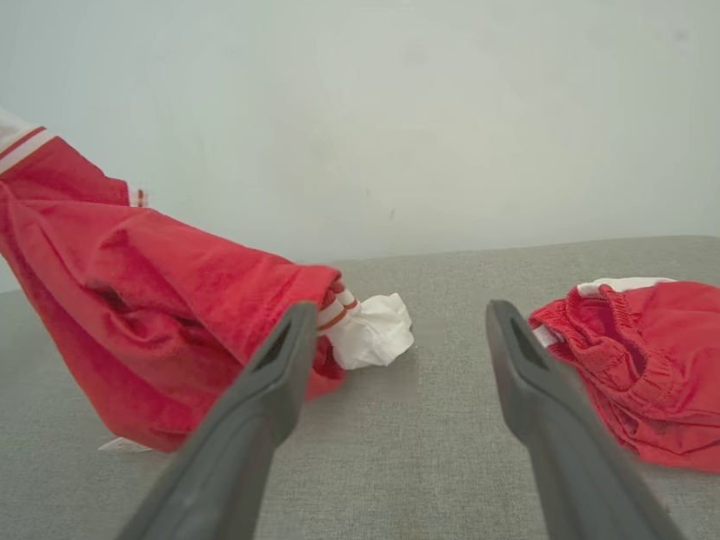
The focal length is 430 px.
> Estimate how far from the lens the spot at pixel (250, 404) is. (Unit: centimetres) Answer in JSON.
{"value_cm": 8}
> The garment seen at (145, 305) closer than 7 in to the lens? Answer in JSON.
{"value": false}
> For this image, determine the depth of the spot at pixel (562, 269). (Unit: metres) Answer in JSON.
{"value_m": 0.42}
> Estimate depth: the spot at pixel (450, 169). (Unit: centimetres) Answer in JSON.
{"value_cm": 60}
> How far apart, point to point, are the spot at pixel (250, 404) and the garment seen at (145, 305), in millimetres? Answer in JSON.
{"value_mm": 190}
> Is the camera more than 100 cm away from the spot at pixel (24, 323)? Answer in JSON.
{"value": false}
